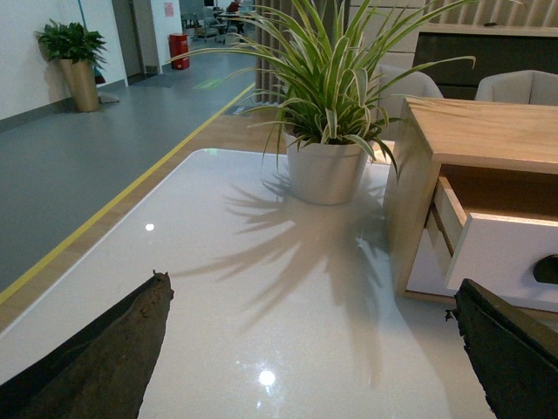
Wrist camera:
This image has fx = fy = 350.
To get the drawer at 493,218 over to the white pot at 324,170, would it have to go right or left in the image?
left
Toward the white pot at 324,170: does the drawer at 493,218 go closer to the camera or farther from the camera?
farther
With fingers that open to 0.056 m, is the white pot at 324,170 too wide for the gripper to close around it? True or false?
true
